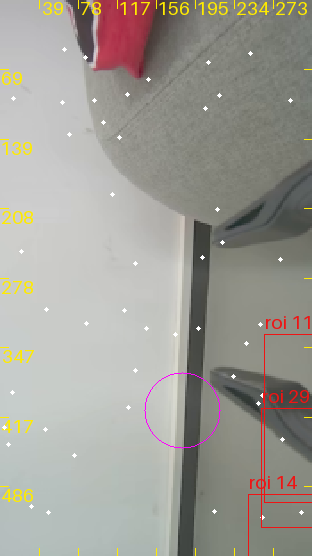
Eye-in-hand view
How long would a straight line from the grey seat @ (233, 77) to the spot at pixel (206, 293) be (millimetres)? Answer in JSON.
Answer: {"result_mm": 499}
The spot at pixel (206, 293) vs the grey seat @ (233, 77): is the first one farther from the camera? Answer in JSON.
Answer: {"result": true}
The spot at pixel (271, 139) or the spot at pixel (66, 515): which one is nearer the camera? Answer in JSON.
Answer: {"result": "spot at pixel (271, 139)"}
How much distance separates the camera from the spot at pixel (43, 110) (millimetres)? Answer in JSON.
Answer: {"result_mm": 481}
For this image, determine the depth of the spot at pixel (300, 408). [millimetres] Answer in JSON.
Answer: {"result_mm": 73}
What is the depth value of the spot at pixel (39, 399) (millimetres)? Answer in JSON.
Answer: {"result_mm": 479}
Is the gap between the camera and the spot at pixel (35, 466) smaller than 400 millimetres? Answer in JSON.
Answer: {"result": false}
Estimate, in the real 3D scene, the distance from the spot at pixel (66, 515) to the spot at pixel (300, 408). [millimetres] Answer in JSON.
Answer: {"result_mm": 588}
